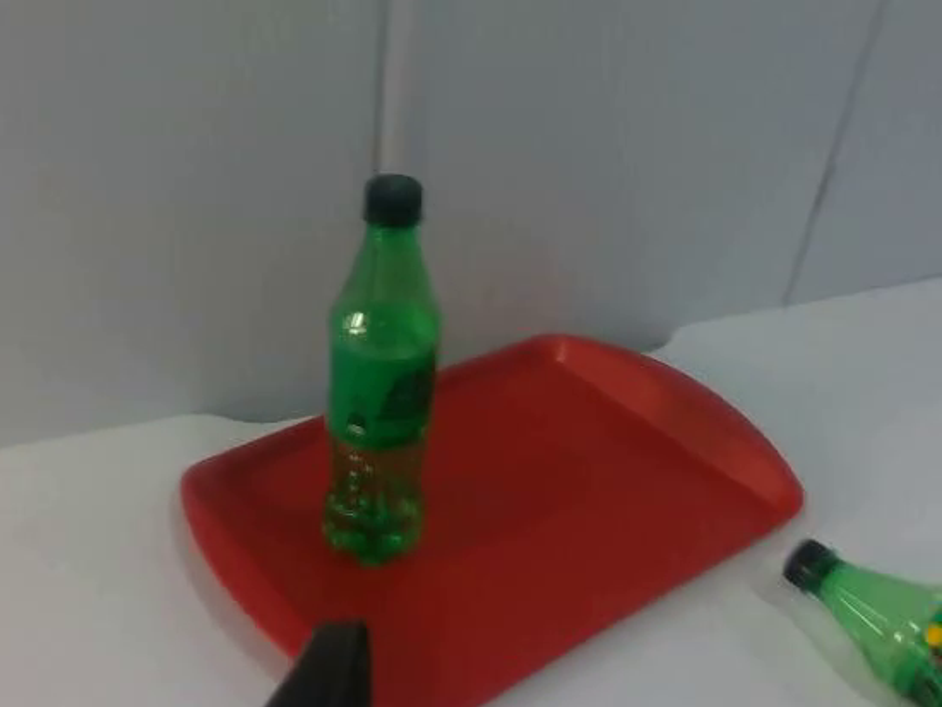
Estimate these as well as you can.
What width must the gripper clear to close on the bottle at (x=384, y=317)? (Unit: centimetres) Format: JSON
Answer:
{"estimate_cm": 5.5}
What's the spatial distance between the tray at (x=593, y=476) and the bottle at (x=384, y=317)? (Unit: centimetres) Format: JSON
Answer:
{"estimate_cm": 25.0}
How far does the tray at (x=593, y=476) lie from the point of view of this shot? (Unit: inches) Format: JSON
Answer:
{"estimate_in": 28.4}
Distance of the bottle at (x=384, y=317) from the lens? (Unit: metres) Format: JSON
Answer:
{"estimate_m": 0.539}
